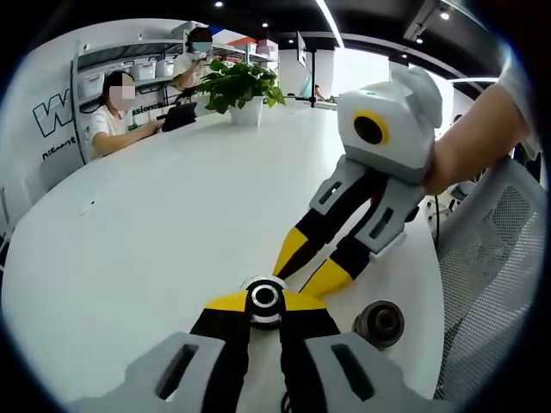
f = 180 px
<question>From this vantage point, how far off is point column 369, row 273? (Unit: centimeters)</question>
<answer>around 15.4 cm</answer>
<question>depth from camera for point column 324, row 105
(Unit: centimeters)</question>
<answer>around 275.9 cm</answer>
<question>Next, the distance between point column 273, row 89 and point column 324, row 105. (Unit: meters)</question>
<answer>around 2.706 m</answer>
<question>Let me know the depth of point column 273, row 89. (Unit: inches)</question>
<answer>around 24.2 in</answer>
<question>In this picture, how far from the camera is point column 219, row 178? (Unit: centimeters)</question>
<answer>around 30.7 cm</answer>
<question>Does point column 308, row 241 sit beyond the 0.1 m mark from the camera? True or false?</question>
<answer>true</answer>
